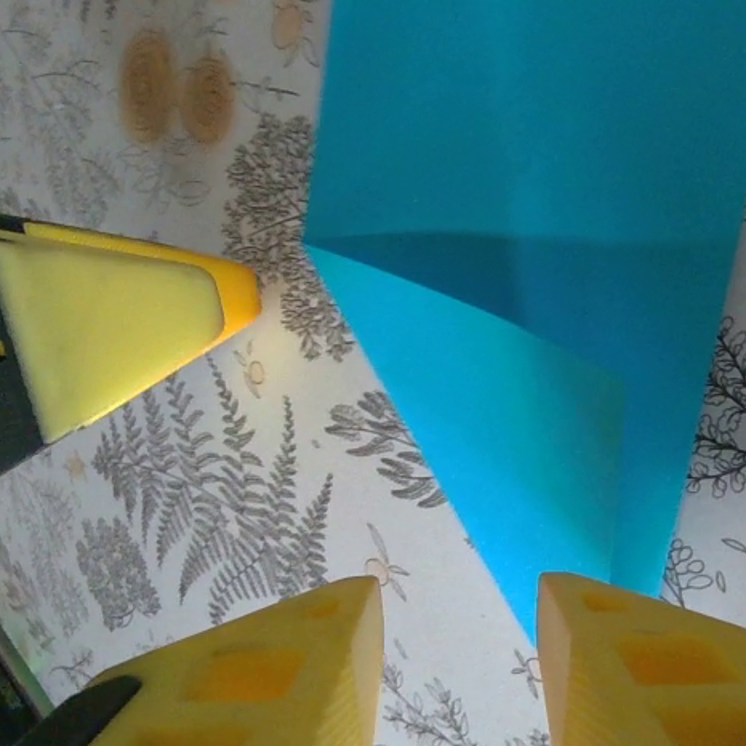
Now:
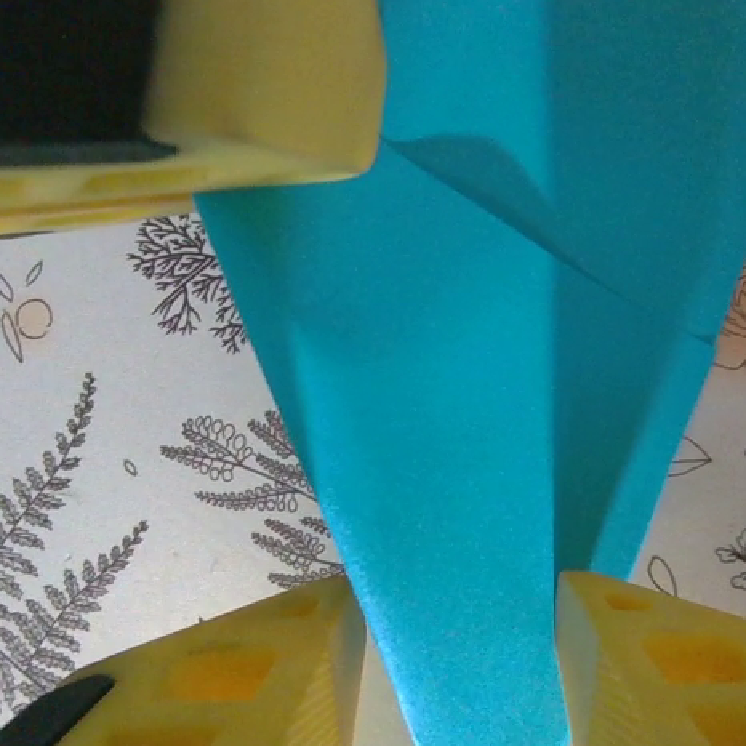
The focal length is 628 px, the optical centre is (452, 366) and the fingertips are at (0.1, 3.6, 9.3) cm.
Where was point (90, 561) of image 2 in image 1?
[314, 500]
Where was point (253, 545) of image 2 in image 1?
[379, 475]
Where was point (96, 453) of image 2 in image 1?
[300, 440]
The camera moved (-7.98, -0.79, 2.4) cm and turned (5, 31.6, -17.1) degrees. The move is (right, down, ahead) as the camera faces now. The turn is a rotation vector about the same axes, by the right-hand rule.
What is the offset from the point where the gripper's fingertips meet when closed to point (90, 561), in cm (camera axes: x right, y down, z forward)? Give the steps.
Same point in image 1: (314, 500)
Lens distortion: small
Without the rotation = (314, 500) rotated by (-5, -31.6, 17.1) degrees = (-226, 490)
Parallax in x = -226 - 90 = -316 px
Pixels from centre = -226 - 452 = -678 px
Depth = (focal length * move right - pixels from centre * move ahead) / parallax = (628 * (-7.98) - (-678) * 2.4) / (-316) = (-5011.44 - (-1627.2)) / (-316) = -3384.24 / (-316) = 10.7 cm
Right of the camera: about -6.3 cm
Down from the camera: about 3.4 cm
From the fingertips = (right, down, depth) - fingertips = (-6.3, 3.4, 10.7) - (0.1, 3.6, 9.3) = (-6.4, -0.2, 1.4) cm
Is that point where the fingertips would close? no
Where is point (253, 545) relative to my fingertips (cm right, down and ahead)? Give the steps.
Same point in image 1: (379, 475)
Lens distortion: small
Without the rotation = (379, 475) rotated by (-5, -31.6, 17.1) degrees = (-97, 475)
Parallax in x = -97 - 253 = -350 px
Pixels from centre = -97 - 452 = -549 px
Depth = (focal length * move right - pixels from centre * move ahead) / parallax = (628 * (-7.98) - (-549) * 2.4) / (-350) = (-5011.44 - (-1317.6)) / (-350) = -3693.84 / (-350) = 10.6 cm
Right of the camera = (x - centre x) * depth / focal length = (253 - 452) * 10.6 / 628 = -3.4 cm
Down from the camera = (y - centre y) * depth / focal length = (545 - 366) * 10.6 / 628 = 3.0 cm
From the fingertips = (right, down, depth) - fingertips = (-3.4, 3.0, 10.6) - (0.1, 3.6, 9.3) = (-3.5, -0.6, 1.3) cm
Is that point where the fingertips would close? maybe
